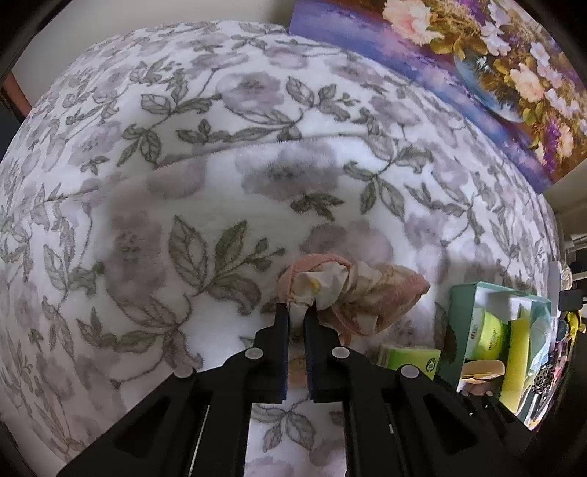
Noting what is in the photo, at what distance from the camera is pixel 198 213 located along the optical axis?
0.142 m

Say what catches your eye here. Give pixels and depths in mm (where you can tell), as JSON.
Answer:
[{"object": "flower painting", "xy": [476, 55]}, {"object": "floral blanket", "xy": [183, 165], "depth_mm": 133}]

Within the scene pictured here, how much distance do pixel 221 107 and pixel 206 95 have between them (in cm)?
2.7

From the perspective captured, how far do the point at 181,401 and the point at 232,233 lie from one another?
0.108 meters

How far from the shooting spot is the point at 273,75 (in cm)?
17.9

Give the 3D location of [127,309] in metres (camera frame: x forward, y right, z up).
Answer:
(0.121, -0.114, -0.040)

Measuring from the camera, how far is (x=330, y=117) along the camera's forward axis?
0.176 meters

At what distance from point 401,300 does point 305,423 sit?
10.9cm

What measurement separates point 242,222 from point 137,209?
8.1cm

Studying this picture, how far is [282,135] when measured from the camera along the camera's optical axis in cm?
16.4

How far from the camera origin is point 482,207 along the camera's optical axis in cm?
19.1

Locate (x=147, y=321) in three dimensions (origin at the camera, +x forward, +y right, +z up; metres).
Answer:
(0.123, -0.097, -0.047)

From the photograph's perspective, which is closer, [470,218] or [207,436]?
[207,436]

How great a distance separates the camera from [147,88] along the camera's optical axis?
6.14 inches

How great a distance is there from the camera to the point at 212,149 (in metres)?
0.153

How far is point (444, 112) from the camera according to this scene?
21.6 cm

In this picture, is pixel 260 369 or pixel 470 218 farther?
pixel 470 218

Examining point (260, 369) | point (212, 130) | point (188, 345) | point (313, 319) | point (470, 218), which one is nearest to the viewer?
point (260, 369)
